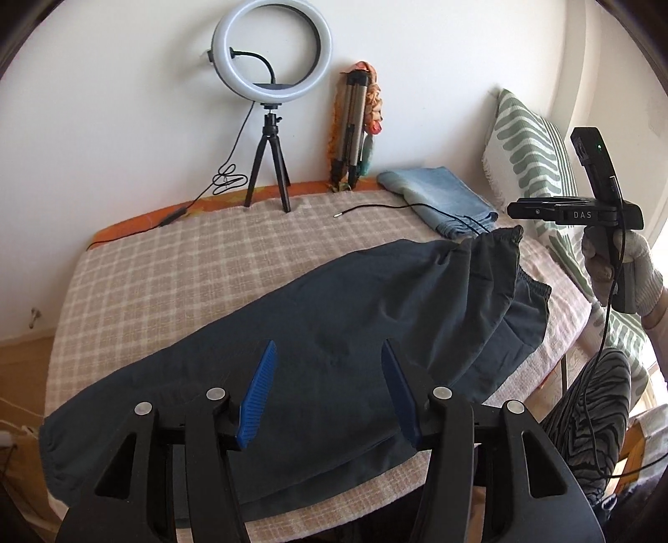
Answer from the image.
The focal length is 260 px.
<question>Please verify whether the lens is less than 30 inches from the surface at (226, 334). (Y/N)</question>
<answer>Y.</answer>
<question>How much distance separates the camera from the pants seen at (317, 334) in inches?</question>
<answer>Approximately 12.2 inches.</answer>
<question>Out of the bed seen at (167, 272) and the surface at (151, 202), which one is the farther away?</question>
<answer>The surface at (151, 202).</answer>
